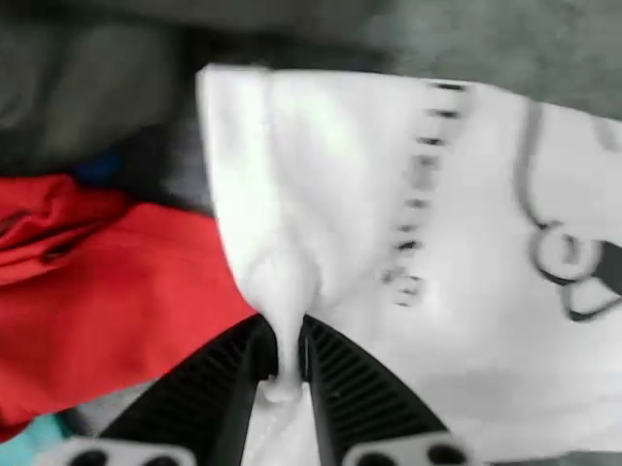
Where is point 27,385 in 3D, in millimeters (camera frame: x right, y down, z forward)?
(-83, 48, 135)

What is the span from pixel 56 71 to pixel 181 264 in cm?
7.1

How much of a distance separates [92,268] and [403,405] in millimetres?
103

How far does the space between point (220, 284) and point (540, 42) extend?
12.9cm

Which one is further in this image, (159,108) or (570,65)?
(570,65)

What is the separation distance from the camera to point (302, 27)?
0.133m

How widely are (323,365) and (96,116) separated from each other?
80 mm

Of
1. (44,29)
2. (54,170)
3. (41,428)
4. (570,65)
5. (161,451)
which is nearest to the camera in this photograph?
(161,451)

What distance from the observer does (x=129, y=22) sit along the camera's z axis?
3.91 inches

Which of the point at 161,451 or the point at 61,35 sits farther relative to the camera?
the point at 61,35

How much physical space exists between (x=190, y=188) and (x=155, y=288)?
36 mm

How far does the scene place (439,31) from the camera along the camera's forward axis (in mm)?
134

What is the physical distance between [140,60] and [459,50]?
0.305ft

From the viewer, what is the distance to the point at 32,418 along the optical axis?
0.142 metres

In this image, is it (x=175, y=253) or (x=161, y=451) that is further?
(x=175, y=253)

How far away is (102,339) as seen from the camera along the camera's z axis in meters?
0.145

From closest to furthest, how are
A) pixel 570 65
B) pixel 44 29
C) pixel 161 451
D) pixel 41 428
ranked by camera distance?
pixel 161 451 → pixel 44 29 → pixel 570 65 → pixel 41 428

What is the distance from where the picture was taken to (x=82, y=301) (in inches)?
5.46

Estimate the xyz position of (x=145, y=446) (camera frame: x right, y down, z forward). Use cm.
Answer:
(-2.6, 3.6, 7.3)

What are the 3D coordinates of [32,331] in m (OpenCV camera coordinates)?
(-0.080, 0.031, 0.132)

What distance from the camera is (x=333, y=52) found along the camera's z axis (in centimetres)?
13.6

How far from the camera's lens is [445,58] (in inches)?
5.39

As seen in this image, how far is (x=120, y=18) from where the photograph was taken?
98 millimetres
